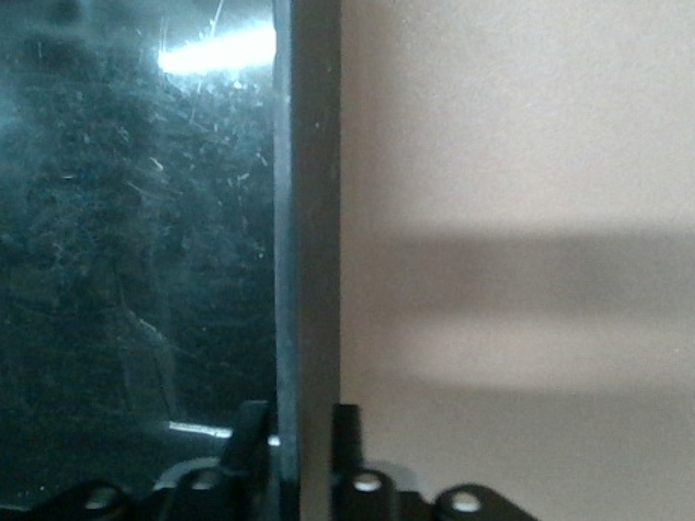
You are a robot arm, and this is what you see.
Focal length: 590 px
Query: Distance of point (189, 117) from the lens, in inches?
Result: 8.4
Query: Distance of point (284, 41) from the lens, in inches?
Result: 4.2
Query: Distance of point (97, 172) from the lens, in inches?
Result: 8.8
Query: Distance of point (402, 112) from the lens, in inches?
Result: 8.0
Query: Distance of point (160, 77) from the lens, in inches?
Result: 8.3
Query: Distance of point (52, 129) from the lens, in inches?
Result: 8.8
